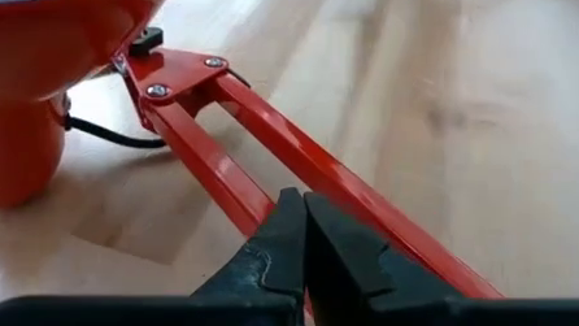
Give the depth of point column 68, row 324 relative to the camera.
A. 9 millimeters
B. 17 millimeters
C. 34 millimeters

C

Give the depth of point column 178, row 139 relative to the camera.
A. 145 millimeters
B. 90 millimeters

A

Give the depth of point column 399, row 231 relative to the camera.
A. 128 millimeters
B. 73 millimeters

A

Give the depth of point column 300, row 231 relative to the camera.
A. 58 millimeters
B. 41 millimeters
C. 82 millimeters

C

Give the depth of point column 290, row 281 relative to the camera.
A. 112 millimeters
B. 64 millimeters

B

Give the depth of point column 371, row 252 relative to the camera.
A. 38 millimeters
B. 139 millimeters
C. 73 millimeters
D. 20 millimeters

C

